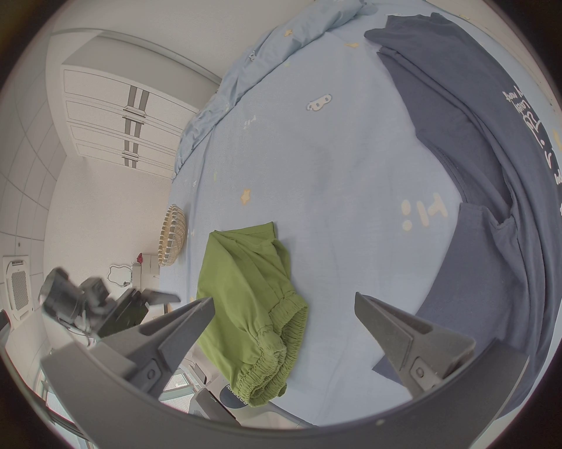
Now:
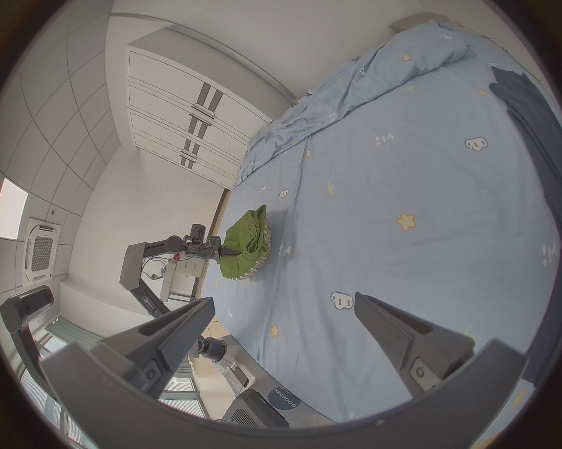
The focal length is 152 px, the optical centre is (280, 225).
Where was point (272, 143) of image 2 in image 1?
[191, 136]
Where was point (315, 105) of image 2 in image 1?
[217, 96]
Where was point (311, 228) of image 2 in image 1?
[203, 212]
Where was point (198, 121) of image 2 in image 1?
[132, 122]
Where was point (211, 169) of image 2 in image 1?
[155, 165]
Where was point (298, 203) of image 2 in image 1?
[199, 191]
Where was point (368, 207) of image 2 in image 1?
[228, 188]
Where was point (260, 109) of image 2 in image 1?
[186, 101]
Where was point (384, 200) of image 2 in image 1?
[237, 180]
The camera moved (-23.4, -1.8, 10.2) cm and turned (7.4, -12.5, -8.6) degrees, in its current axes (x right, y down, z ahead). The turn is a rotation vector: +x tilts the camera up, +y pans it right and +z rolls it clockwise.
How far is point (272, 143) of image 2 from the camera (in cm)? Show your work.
Match in image 1: (191, 136)
Lens distortion: too large to triangulate
Depth by eye ~ 80.6 cm
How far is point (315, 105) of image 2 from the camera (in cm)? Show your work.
Match in image 1: (217, 96)
Lens distortion: too large to triangulate
Depth by eye ~ 56.2 cm
